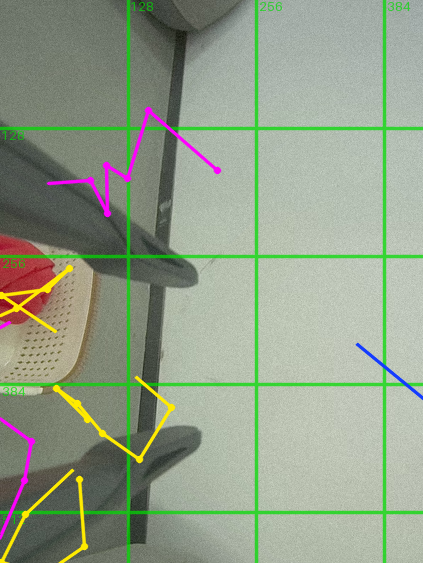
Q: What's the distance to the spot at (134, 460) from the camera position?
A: about 7.5 centimeters
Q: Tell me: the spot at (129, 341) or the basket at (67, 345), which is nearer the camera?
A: the basket at (67, 345)
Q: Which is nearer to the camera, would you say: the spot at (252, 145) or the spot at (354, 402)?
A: the spot at (354, 402)
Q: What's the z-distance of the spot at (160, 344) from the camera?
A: about 74.2 centimeters
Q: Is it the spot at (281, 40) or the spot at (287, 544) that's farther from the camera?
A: the spot at (281, 40)
